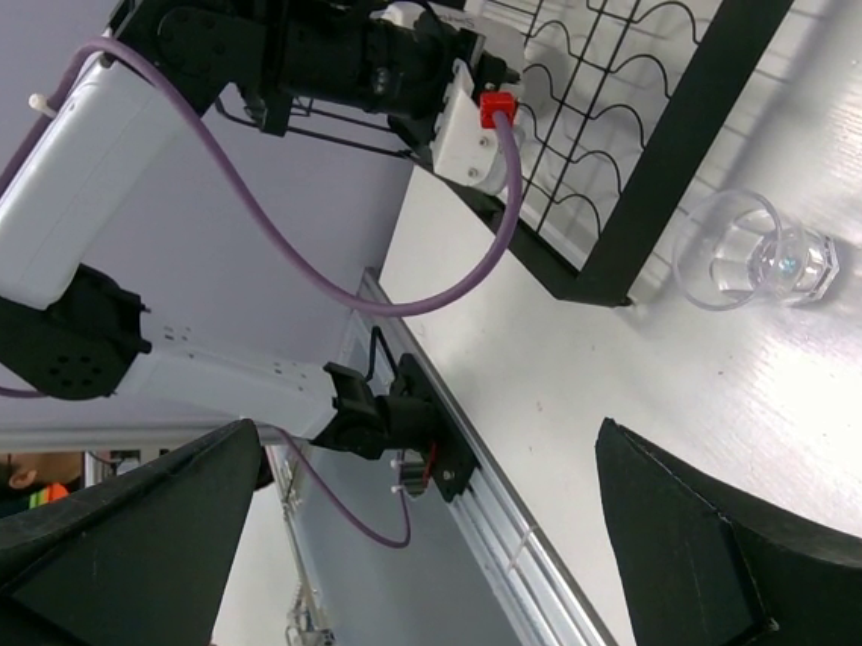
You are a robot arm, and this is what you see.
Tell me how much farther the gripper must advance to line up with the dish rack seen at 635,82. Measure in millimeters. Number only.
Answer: 380
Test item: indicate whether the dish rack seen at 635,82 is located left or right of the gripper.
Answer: right
